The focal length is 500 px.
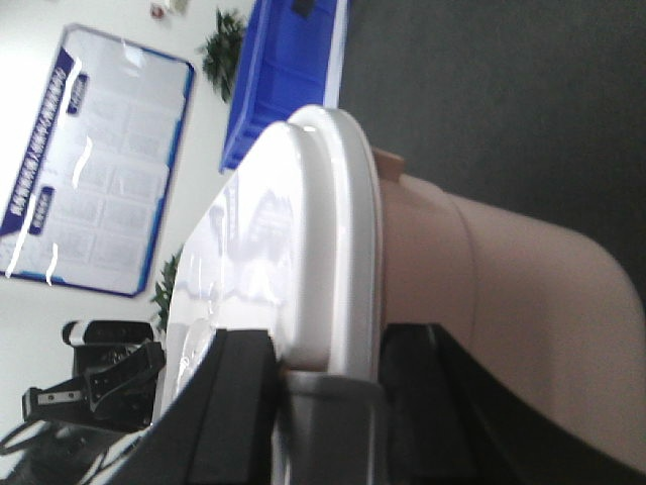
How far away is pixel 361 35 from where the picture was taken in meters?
0.821

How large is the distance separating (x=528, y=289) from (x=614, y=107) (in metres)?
0.156

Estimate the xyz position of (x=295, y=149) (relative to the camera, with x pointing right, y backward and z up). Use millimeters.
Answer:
(-7, -133, 20)

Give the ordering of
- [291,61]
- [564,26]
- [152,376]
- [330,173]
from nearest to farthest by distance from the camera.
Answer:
[330,173] → [564,26] → [152,376] → [291,61]

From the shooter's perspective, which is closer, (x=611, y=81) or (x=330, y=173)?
(x=330, y=173)

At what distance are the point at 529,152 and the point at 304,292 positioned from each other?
0.249 m

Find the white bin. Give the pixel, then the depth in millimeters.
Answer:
[485,294], 148 millimeters

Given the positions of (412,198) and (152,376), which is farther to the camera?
(152,376)

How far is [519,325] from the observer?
0.494ft

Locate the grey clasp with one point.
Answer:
[333, 425]

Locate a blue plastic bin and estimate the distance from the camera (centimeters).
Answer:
[288, 72], 89.0 centimeters

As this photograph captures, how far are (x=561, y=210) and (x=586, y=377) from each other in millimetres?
133

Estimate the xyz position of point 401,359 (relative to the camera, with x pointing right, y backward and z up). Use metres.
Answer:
(0.015, -0.095, -0.025)

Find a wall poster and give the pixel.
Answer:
[101,171]

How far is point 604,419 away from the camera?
150 millimetres

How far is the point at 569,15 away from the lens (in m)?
0.317

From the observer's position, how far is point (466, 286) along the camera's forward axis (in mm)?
145

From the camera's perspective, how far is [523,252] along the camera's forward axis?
0.540ft

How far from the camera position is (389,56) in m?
0.669

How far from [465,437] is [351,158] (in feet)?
0.244

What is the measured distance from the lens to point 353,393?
0.100 meters
